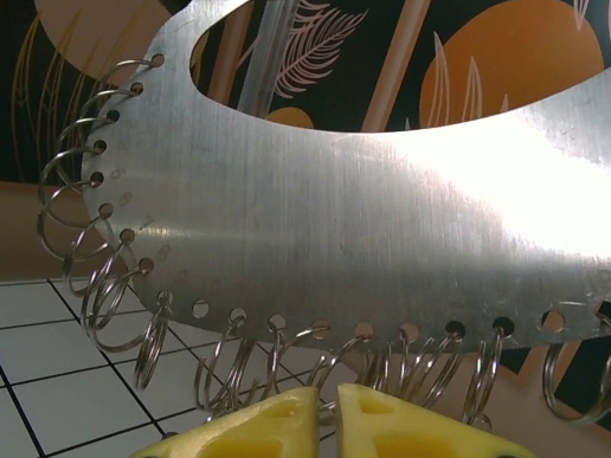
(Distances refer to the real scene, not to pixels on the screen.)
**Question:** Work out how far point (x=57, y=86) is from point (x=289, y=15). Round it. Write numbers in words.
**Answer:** Fifteen inches

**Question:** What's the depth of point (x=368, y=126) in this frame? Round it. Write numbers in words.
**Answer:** Twenty-eight inches

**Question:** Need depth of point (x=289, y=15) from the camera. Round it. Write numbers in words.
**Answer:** Thirty-two inches

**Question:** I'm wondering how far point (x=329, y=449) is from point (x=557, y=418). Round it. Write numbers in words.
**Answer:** Ten inches

